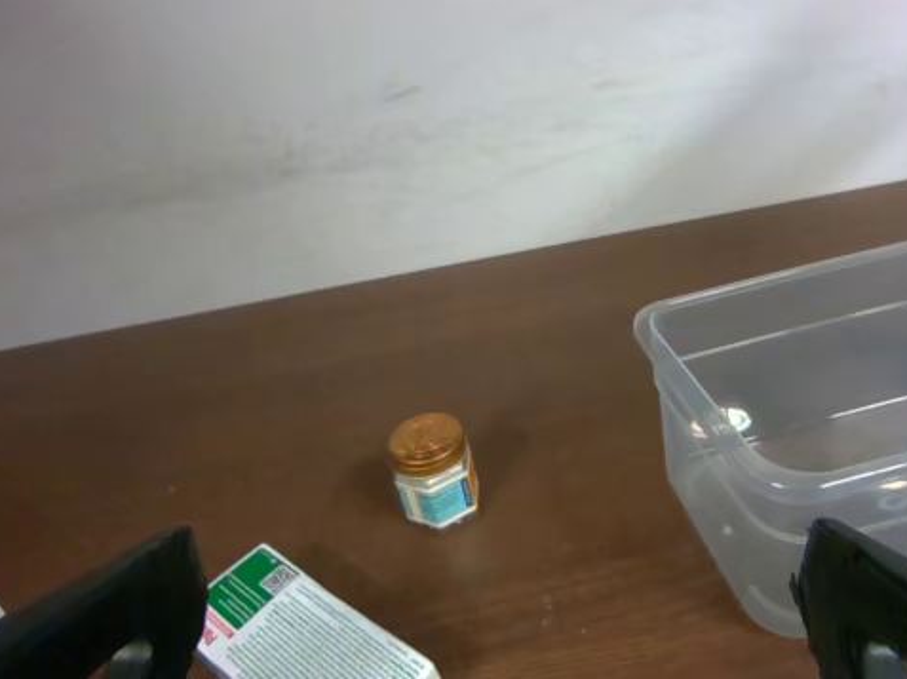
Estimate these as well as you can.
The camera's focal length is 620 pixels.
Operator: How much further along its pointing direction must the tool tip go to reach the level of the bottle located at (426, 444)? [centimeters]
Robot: 19.0 centimeters.
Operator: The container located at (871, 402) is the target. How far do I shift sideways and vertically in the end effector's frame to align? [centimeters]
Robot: Right by 21.0 centimeters, down by 11.7 centimeters.
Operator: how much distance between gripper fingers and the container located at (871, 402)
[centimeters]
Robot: 33.5 centimeters.
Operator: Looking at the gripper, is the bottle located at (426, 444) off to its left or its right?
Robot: Left.
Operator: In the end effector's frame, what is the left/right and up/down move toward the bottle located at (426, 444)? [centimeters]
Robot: Left by 4.2 centimeters, down by 11.5 centimeters.
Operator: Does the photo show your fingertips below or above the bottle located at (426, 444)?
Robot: Below.
